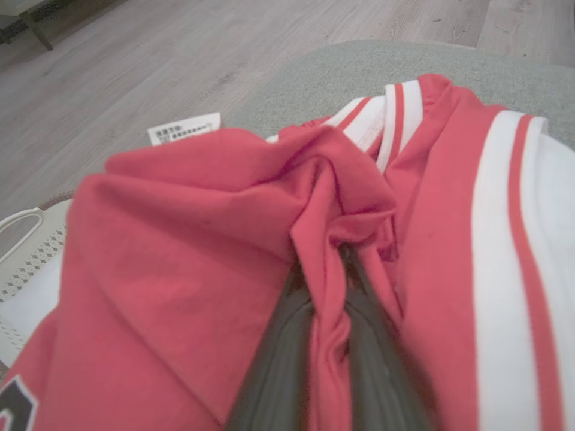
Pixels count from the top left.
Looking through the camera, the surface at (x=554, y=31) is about 0.84m away.
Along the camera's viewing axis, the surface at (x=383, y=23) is 0.99m out.
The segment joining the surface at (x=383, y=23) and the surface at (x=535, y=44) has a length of 0.49m.
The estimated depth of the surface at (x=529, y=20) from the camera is 0.89m.
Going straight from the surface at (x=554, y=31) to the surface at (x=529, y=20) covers 0.10m.
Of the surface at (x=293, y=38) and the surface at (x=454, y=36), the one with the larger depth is the surface at (x=293, y=38).
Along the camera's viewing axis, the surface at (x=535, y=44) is 0.82m out.
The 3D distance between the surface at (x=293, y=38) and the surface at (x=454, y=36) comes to 0.53m.
